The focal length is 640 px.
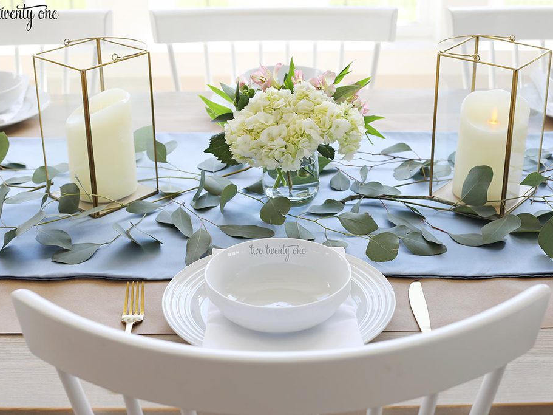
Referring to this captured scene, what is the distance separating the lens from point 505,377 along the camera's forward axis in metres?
0.67

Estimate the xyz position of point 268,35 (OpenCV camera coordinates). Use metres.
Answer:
(-0.03, -0.55, 2.02)

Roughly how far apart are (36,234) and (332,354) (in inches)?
28.1

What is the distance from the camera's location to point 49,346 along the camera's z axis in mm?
481

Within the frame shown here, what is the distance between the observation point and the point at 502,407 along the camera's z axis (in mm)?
640

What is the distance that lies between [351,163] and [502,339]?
2.65ft

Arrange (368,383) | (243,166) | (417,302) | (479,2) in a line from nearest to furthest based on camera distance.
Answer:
(368,383)
(417,302)
(243,166)
(479,2)

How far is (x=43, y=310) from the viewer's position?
0.47 meters

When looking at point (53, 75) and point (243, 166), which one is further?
point (243, 166)

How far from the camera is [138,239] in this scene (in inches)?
38.4

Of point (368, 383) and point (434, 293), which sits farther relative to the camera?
point (434, 293)

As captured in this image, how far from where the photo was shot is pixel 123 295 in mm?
835

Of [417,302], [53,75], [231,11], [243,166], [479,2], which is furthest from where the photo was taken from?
[479,2]

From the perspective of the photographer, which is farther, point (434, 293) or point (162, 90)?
point (162, 90)

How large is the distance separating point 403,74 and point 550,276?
2960 millimetres

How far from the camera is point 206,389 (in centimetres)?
44

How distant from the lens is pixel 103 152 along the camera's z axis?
103cm

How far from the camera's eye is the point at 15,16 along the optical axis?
1.97 meters

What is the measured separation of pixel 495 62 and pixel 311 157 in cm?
33

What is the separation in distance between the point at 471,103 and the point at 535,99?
0.10 m

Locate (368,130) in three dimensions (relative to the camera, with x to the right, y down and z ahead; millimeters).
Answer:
(159, -133, 1101)

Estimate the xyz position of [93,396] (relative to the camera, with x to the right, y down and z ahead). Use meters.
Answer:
(-0.19, 0.19, 0.65)

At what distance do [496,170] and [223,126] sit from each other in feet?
1.45
